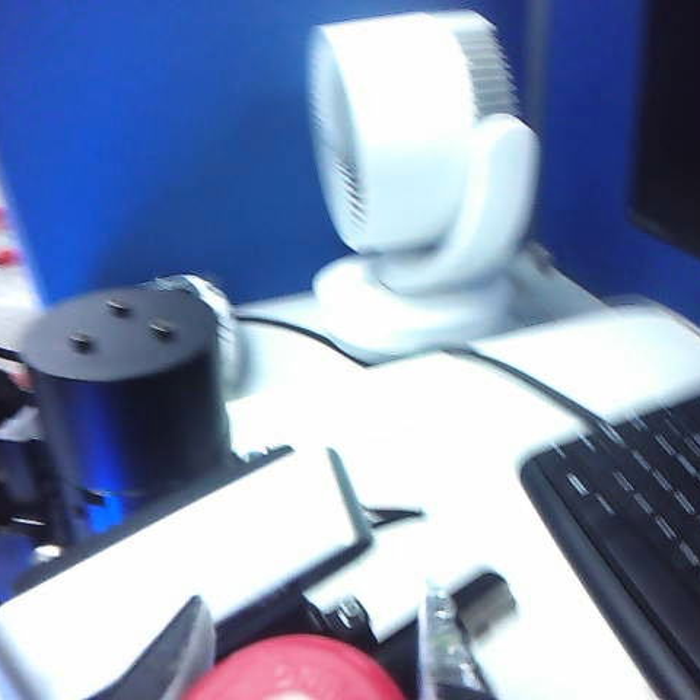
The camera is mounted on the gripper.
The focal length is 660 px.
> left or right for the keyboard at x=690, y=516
right
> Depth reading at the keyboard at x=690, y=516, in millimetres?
364
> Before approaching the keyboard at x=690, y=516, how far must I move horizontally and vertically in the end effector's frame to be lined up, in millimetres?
right 177, down 188
